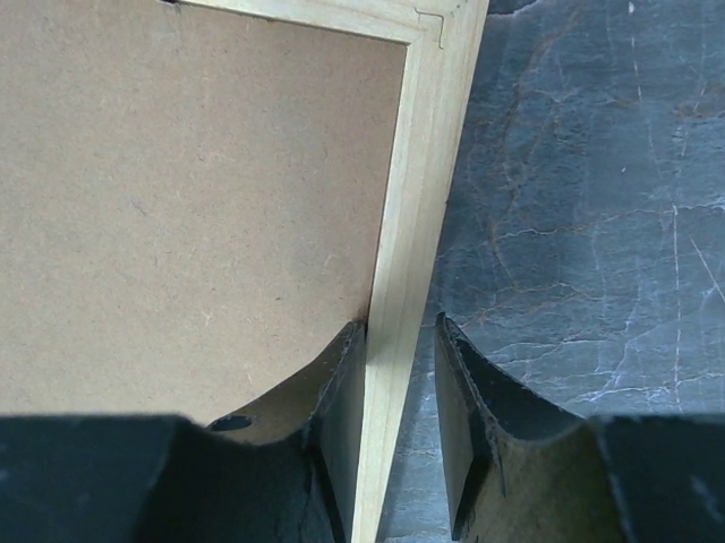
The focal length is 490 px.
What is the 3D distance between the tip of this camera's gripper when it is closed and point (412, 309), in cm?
0.7

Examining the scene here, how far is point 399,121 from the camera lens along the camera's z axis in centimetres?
12.5

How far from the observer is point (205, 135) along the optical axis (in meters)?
0.135

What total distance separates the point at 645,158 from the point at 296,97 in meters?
0.090

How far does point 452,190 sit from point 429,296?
0.035m

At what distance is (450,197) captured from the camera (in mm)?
135

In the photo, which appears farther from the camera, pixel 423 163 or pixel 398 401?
pixel 398 401

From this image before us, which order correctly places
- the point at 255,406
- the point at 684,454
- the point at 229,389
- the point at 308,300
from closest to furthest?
the point at 684,454, the point at 255,406, the point at 308,300, the point at 229,389

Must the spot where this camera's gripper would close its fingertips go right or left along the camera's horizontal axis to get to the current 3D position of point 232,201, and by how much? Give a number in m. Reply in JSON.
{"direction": "left", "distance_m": 0.048}

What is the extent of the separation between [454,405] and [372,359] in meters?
0.071

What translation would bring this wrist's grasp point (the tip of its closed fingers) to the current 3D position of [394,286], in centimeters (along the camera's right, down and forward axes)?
(-0.2, -1.3, -0.3)

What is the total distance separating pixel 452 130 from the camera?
0.409 feet

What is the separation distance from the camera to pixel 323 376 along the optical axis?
0.098 metres

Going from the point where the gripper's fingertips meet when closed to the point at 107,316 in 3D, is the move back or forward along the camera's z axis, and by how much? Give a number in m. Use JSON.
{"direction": "forward", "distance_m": 0.026}

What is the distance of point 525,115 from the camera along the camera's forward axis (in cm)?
12.0

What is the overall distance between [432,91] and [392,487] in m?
0.155

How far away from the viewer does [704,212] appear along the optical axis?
0.120 meters

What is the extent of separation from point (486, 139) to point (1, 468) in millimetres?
117

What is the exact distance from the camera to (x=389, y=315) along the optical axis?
0.152 metres

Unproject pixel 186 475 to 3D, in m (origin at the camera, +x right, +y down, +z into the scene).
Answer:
(-0.012, 0.014, 0.036)

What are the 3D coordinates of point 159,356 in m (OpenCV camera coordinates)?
(-0.071, 0.030, 0.179)

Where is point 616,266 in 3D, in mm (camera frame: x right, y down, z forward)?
(72, -1, 133)

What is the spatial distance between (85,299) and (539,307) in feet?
0.491

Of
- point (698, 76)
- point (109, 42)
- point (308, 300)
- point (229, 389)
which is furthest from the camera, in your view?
point (229, 389)

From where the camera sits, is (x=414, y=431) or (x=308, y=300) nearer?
(x=308, y=300)

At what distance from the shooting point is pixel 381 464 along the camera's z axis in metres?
0.180

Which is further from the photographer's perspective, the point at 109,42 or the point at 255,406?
the point at 109,42
